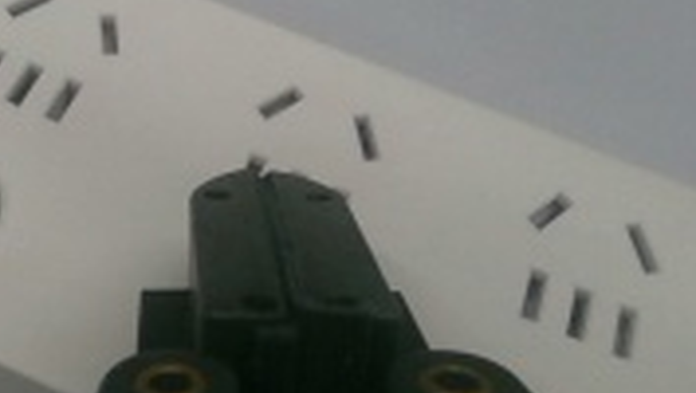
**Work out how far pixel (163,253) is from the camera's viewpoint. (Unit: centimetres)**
11.2

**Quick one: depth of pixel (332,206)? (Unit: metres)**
0.098

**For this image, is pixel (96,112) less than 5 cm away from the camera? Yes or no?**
No

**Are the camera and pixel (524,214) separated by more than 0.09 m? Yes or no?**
Yes

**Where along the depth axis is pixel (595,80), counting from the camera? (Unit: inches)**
7.7

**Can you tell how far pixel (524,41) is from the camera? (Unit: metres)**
0.197

